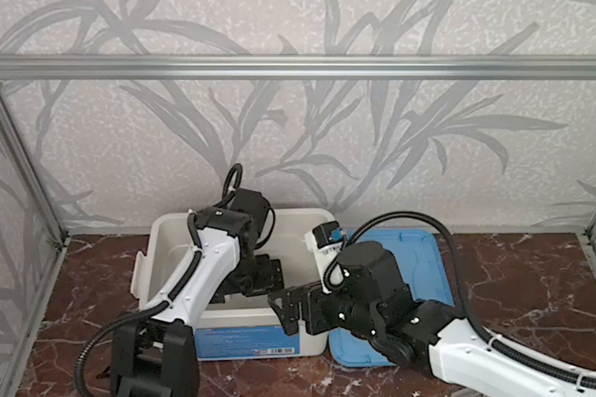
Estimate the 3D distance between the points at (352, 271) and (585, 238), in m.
0.84
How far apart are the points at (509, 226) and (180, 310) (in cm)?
88.2
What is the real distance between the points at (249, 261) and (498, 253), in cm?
58.8
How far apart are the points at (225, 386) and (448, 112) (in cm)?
65.6
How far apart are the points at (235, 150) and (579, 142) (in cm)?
68.1
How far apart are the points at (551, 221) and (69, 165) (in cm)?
105.0
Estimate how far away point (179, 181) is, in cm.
118.3
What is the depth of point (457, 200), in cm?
123.8
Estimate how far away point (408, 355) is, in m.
0.63
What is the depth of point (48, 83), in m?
1.01
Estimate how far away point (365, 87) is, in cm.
102.6
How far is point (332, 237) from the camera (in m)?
0.75
